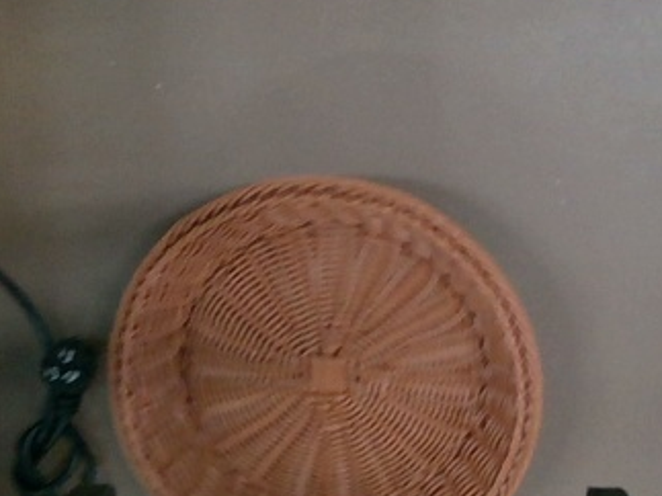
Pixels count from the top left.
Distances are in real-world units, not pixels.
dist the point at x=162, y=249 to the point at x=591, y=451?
338 mm
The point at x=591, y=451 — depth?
571 mm
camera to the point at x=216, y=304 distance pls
580 mm
